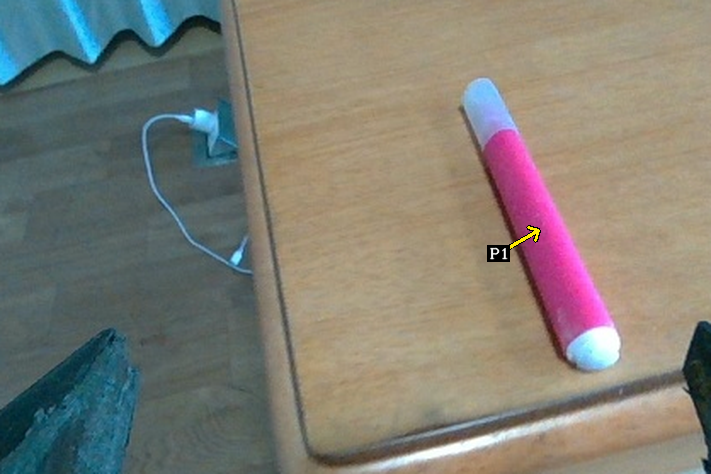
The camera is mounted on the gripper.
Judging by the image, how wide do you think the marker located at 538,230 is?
0.7 inches
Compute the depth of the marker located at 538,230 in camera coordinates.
8.7 inches
